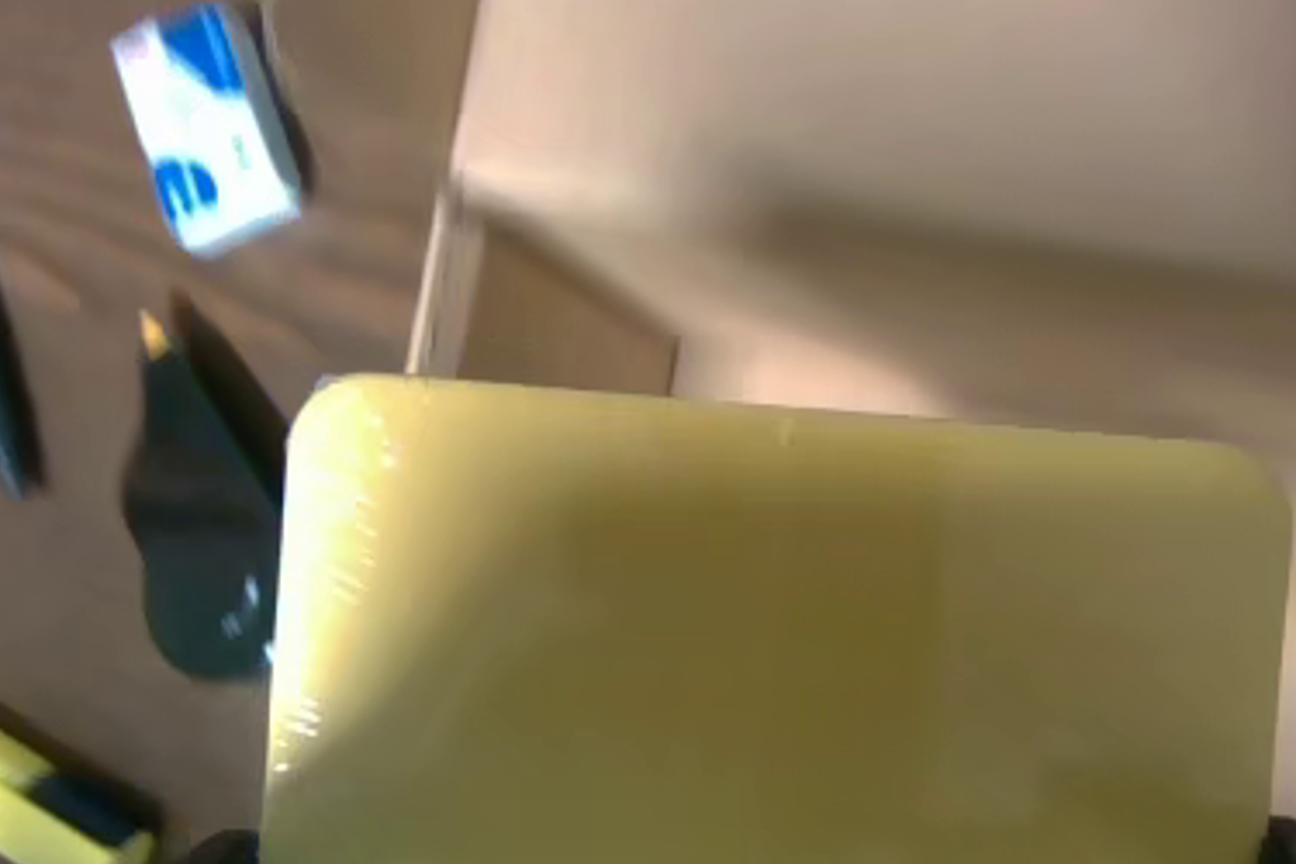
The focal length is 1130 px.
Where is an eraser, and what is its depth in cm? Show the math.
Position in the image: (184, 53)
Opposite edges: (174, 16), (244, 237)
Apparent size = √((244 - 174)² + (237 - 16)²) = 232 px
Real size ≈ 5.8 cm
Distance = focal length · real size / apparent size = 1130 · 5.8 / 232 = 28.2 cm
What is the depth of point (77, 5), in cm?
30.3
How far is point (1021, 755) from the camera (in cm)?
8.6
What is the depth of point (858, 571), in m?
0.087
